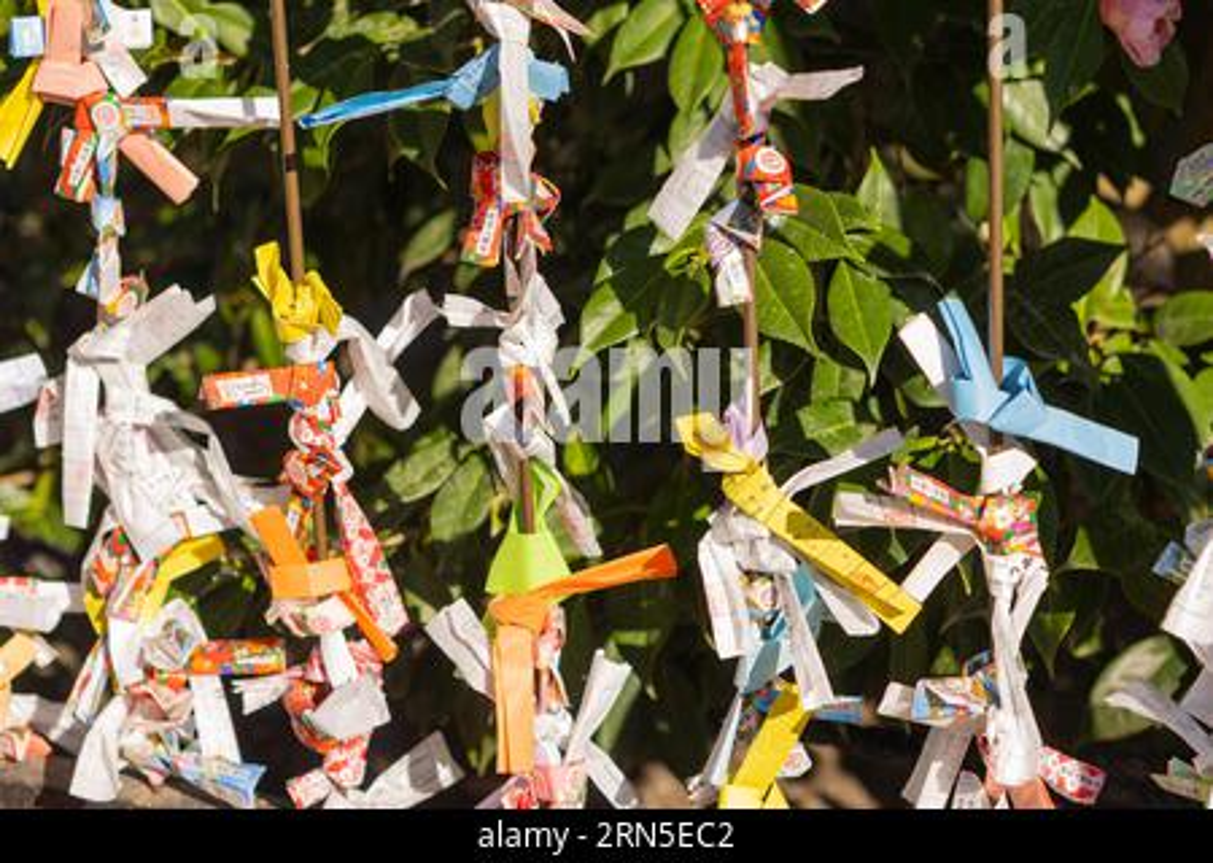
I'd like to know the distance between the spot at pixel (354, 1) and the blue ribbon @ (448, 90).
(A) 0.14 metres
(B) 0.28 metres

B

Let me know the depth of the blue ribbon @ (448, 90).
(A) 2.98 metres
(B) 1.42 metres
(C) 2.06 metres
(D) 0.98 metres

B

The paper knot on stick @ (793, 521) is how far from the spot at pixel (696, 662)?
(A) 0.14 metres
(B) 0.43 metres
(C) 0.25 metres
(D) 0.74 metres

B

Any idea how far the spot at pixel (529, 627) is from the spot at pixel (691, 182)?
(A) 0.54 metres
(B) 0.26 metres

B

Which one's nearer, the paper knot on stick @ (793, 521) or the spot at pixel (696, 662)?
(A) the paper knot on stick @ (793, 521)
(B) the spot at pixel (696, 662)

A

the camera and the orange knotted tag @ (526, 635) more than 3.3 metres apart?
(A) No
(B) Yes

A

